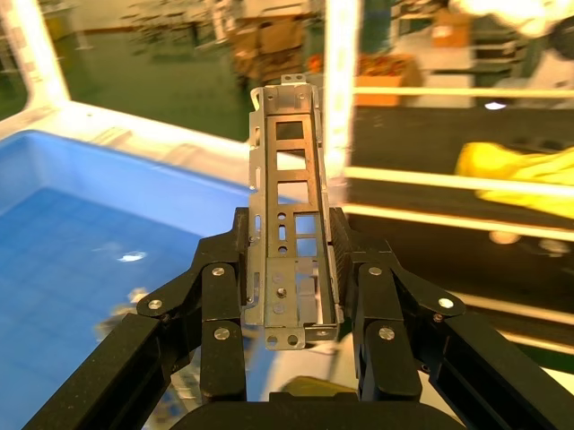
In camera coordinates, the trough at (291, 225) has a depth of 16 cm.
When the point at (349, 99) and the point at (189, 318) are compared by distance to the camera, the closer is the point at (189, 318).
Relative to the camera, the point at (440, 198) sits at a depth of 103 cm.
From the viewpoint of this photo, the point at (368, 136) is 135 cm away.
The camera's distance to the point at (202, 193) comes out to 40 cm.
